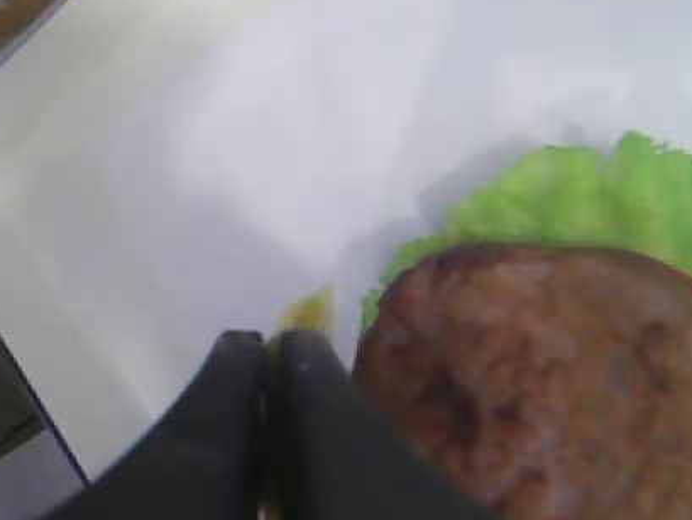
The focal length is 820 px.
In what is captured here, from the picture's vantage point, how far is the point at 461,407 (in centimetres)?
19.4

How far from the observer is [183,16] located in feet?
0.848

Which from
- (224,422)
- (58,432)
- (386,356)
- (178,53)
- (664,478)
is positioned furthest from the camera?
(178,53)

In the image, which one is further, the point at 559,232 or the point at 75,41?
the point at 75,41

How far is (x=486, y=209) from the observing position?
0.691ft

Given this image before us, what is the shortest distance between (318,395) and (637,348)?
10.6 centimetres

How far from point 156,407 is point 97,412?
0.018m

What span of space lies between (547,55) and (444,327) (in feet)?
0.284

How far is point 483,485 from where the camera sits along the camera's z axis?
192 millimetres

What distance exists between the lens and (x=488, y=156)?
234 millimetres

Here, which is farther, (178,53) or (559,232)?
(178,53)

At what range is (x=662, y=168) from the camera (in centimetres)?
20.0

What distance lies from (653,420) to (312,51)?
138 mm

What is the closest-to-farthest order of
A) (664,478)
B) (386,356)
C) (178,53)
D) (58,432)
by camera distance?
(664,478)
(386,356)
(58,432)
(178,53)

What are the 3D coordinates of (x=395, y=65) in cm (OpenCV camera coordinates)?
(1.4, -5.7, 24.1)

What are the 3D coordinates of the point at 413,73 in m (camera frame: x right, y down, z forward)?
(0.020, -0.054, 0.240)

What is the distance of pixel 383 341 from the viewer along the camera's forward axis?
20.2 cm

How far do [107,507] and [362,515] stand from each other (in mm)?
22

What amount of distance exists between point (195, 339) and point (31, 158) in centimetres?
8.5

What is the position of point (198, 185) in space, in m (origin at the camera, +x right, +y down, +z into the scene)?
(-0.046, -0.023, 0.254)

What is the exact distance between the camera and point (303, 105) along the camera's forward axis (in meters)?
0.247

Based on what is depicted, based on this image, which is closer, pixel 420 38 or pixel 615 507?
pixel 615 507

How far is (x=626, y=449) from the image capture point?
0.182m
